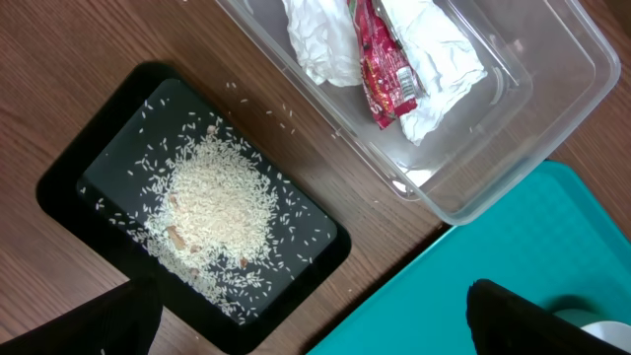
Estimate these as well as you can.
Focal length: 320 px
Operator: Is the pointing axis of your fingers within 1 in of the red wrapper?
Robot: No.
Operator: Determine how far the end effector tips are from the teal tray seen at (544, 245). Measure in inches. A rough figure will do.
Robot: The teal tray seen at (544, 245) sits 16 in from the gripper's fingertips.
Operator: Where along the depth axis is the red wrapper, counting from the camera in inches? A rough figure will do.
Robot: Measured from the camera, the red wrapper is 13 in away.
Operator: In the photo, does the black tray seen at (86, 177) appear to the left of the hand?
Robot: Yes.
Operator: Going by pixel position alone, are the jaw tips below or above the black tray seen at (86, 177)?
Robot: The jaw tips appear below the black tray seen at (86, 177) in the image.
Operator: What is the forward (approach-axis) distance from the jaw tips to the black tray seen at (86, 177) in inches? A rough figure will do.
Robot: The forward distance from the fingertips along the gripper's axis to the black tray seen at (86, 177) is 9 in.
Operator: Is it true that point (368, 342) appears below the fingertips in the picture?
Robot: Yes.
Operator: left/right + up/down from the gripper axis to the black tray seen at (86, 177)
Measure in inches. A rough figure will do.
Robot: To line the gripper up with the black tray seen at (86, 177) in its own frame, it should move 10 in left and 3 in down.
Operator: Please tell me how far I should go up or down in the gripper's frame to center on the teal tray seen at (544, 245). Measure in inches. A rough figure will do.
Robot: In the tool frame, the vertical correction needed to align with the teal tray seen at (544, 245) is 7 in down.
